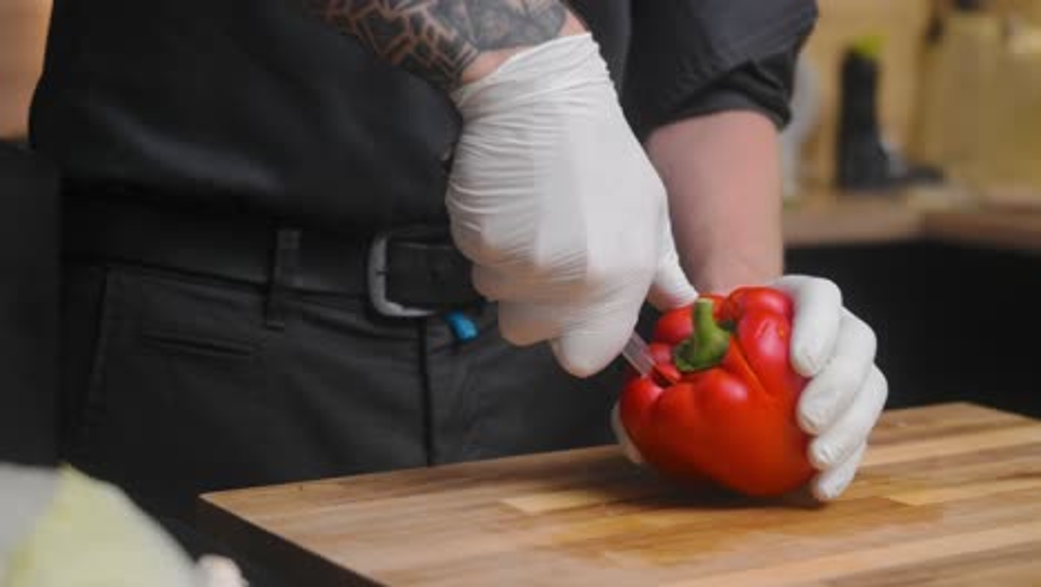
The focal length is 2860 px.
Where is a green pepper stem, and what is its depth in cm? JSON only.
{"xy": [701, 341], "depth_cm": 146.4}
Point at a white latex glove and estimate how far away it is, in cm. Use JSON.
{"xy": [559, 207], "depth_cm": 144.0}
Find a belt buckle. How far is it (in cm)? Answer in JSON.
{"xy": [381, 279], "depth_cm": 166.8}
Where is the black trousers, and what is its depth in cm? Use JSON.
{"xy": [290, 385], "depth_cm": 167.3}
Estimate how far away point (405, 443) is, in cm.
170.3
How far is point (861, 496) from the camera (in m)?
1.462
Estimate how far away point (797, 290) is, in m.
1.482
